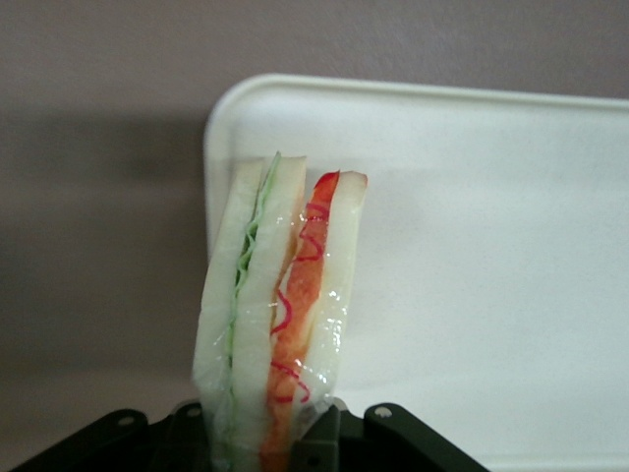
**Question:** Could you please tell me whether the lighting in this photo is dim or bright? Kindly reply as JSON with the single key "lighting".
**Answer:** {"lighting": "dim"}

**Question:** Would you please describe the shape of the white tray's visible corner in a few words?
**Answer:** Smoothly rounded

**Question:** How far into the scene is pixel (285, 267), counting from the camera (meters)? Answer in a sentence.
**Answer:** That's 0.125 m.

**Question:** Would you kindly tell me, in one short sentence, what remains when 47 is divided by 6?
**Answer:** The remainder is 5.

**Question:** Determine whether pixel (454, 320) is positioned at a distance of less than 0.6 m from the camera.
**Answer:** Yes

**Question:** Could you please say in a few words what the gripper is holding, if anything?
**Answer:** A plastic-wrapped sandwich

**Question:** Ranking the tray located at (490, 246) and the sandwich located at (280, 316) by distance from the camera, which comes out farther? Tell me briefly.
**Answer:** the tray

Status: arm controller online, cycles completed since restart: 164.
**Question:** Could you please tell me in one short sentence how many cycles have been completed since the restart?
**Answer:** The arm has completed 164 cycles since the restart.

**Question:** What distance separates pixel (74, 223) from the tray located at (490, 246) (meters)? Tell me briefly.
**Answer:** Close to 0.236 m.

